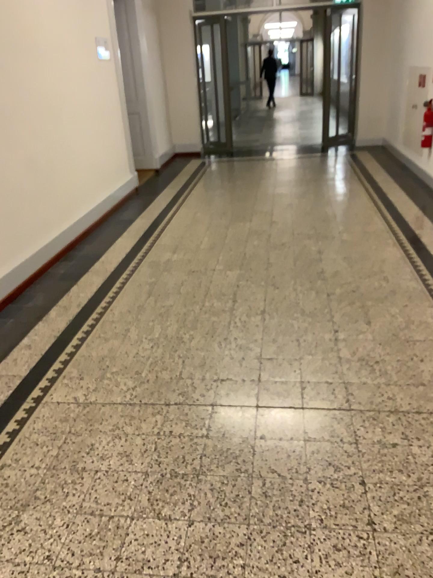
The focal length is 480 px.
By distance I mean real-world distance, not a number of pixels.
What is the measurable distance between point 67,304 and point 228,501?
1993 millimetres

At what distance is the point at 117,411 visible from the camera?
220 centimetres

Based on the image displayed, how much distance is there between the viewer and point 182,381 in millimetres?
2375

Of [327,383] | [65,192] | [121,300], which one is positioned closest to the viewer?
[327,383]

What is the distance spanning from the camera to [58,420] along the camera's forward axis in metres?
2.17

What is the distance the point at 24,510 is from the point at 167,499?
1.68 feet

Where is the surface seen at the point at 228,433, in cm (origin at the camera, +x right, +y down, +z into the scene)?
(4, 61, 202)

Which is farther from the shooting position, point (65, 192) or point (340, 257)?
point (65, 192)

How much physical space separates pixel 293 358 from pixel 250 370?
0.79 feet

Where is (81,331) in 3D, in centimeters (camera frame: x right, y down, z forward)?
(-82, 27, 291)

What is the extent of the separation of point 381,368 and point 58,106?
134 inches

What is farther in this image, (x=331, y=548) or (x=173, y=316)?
(x=173, y=316)

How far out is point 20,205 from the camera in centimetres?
351

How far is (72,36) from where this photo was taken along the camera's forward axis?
448cm

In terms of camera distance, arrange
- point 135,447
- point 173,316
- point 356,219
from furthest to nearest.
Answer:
point 356,219 > point 173,316 > point 135,447

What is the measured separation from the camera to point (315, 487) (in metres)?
1.73

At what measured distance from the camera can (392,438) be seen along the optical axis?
6.33 feet

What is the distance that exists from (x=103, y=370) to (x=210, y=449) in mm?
836

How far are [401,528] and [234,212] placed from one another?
148 inches

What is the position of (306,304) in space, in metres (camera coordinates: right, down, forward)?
(0.56, 0.11, 3.05)

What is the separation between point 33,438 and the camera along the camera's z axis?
2074 mm

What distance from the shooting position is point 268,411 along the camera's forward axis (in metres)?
2.13

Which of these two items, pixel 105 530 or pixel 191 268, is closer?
pixel 105 530
